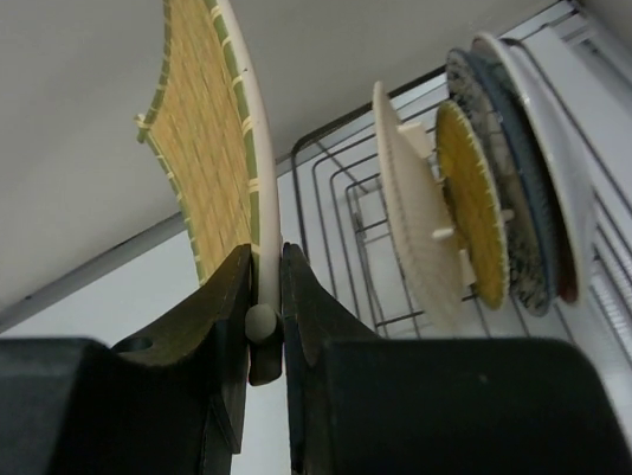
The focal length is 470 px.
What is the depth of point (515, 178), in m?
0.278
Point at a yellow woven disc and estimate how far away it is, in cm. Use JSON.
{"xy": [465, 172], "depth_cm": 35.6}
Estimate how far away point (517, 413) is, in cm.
3.1
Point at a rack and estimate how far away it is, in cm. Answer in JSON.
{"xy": [616, 326], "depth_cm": 37.7}
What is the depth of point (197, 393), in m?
0.058
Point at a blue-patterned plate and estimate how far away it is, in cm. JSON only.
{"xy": [487, 101], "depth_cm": 29.6}
